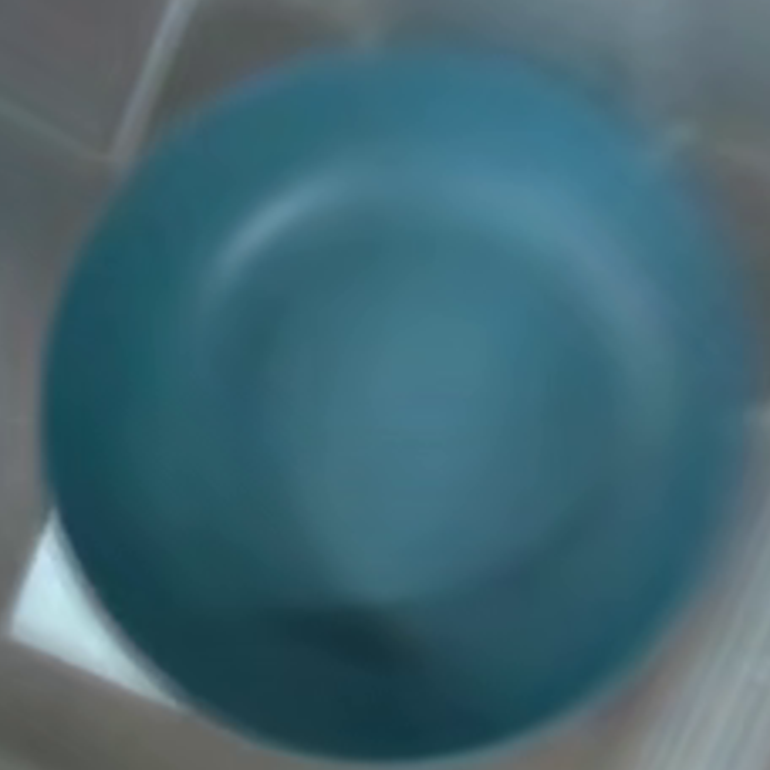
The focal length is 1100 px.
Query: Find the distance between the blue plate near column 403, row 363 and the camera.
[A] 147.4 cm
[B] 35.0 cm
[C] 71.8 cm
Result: B
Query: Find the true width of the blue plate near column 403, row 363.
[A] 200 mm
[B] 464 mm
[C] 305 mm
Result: A
